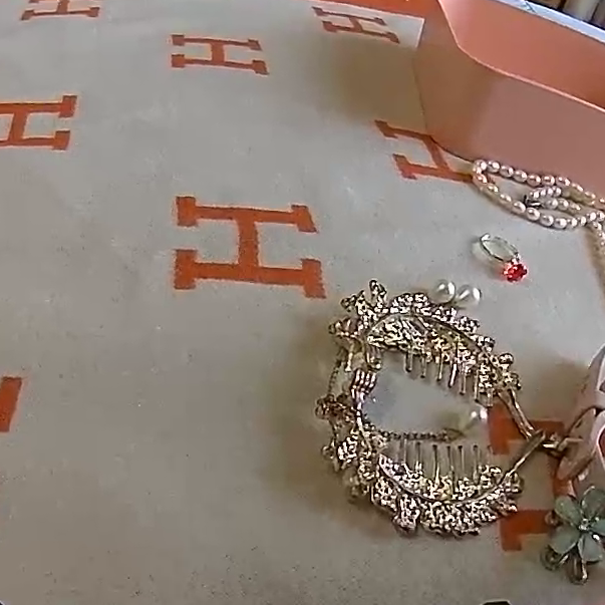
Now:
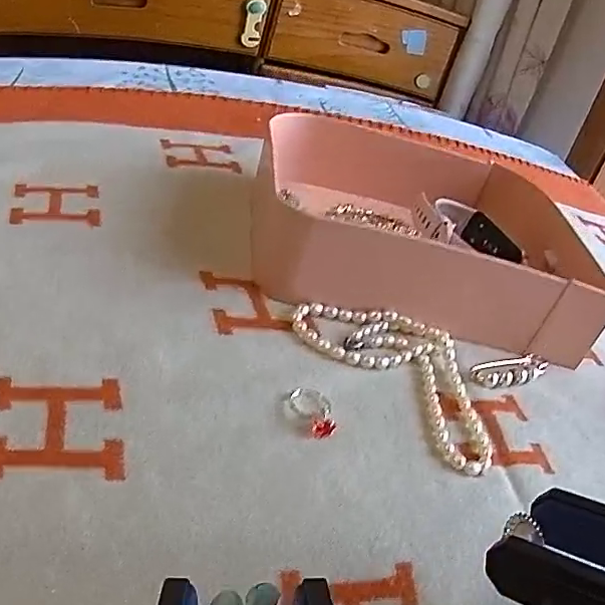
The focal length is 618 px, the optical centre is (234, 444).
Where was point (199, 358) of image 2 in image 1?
[386, 195]
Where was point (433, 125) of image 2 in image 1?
[574, 24]
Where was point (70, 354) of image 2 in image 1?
[256, 181]
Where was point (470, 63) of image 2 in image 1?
out of view
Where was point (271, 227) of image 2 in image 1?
[450, 82]
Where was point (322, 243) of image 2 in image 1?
[505, 99]
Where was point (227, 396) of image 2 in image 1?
[419, 233]
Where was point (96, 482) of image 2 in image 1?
[296, 298]
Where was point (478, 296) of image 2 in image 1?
out of view
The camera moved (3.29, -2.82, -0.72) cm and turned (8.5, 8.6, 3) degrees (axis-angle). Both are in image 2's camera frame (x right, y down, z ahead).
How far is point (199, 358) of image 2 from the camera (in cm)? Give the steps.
Match in image 1: (386, 195)
Lens distortion: too large to triangulate
Depth ≈ 23.5 cm
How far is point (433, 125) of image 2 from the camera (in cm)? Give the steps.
Match in image 1: (574, 24)
Lens distortion: too large to triangulate
Depth ≈ 50.4 cm
